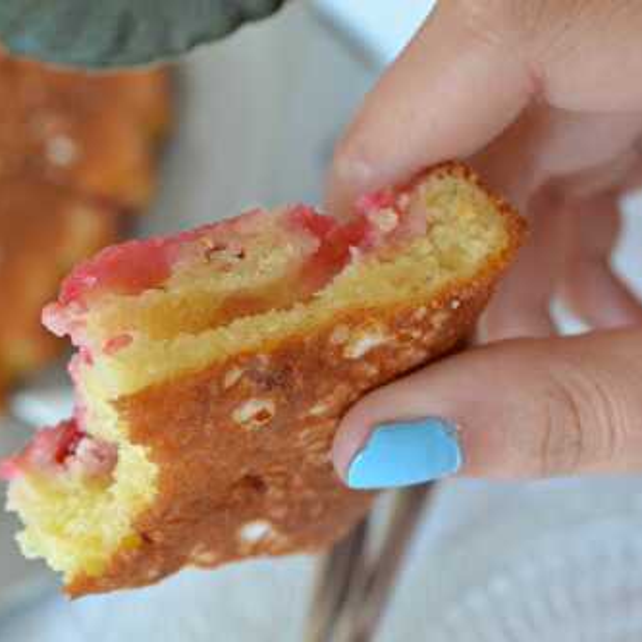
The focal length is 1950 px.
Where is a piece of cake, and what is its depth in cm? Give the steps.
Pixel: (243, 376)
Opposite edges: (24, 546), (482, 191)
Size in pixels = sqrt((482 - 24)^2 + (546 - 191)^2) = 579 px
Actual size: about 6.3 cm
Distance = focal length * actual size / size in pixels = 1950 * 6.3 / 579 = 21.2 cm
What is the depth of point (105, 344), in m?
0.197
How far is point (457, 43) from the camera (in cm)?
22.4
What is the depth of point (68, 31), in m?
0.222
